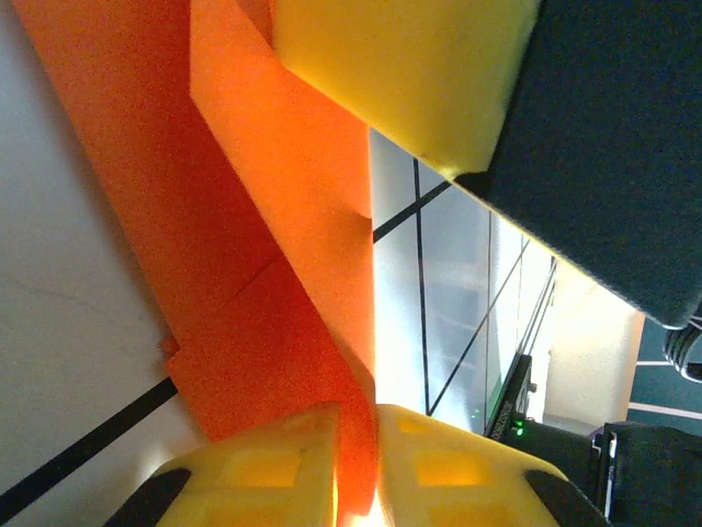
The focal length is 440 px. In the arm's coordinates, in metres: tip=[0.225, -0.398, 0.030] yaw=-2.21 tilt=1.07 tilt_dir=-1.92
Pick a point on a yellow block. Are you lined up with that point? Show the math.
Yellow block: at (425, 70)
Going straight down, the gripper lands at: (355, 424)
Offset right in the image ≈ -0.025 m (as if seen from straight overhead; perspective puts the point's pixel right of the landing spot)
Offset up in the image ≈ 0.064 m
Image right, in the arm's axes = (cos(yaw), sin(yaw)) = (cos(-2.21), sin(-2.21)) = (-0.597, -0.803)
Image up, in the arm's axes = (-sin(yaw), cos(yaw)) = (0.803, -0.597)
Move = offset right × image right + offset up × image up = -0.025 × (-0.597, -0.803) + 0.064 × (0.803, -0.597) = (0.066, -0.018) m
Target = tip + move = (0.225, -0.398) + (0.066, -0.018) = (0.291, -0.416) m
Length of the move = √(0.066² + (-0.018)²) = 0.068 m
Lined up (within 0.02 m)? 0.068 ≥ 0.02, so no
